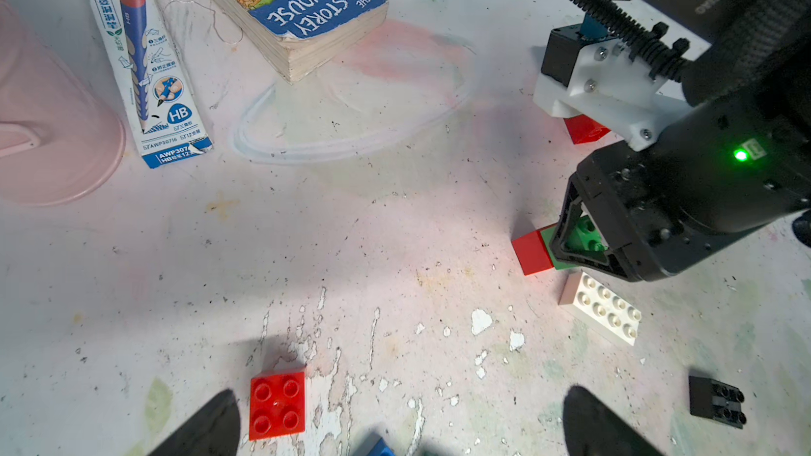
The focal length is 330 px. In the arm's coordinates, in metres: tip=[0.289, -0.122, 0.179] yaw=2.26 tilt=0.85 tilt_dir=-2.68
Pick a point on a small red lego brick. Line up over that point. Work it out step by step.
Small red lego brick: pixel (580, 129)
Going straight down, the gripper lands at: (346, 358)
Offset right in the image ≈ 0.235 m
Offset up in the image ≈ 0.205 m
Image right, in the arm's axes = (cos(yaw), sin(yaw)) = (cos(2.26), sin(2.26)) = (-0.636, 0.772)
Image up, in the arm's axes = (-sin(yaw), cos(yaw)) = (-0.772, -0.636)
Move = offset right * image right + offset up * image up = 0.235 * (-0.636, 0.772) + 0.205 * (-0.772, -0.636) = (-0.308, 0.051) m
Target = tip + move = (0.289, -0.122) + (-0.308, 0.051) = (-0.019, -0.071) m
Distance to move = sqrt((-0.308)^2 + 0.051^2) = 0.312 m
Lined up to begin with (within 0.02 m)? 0.312 >= 0.02, so no
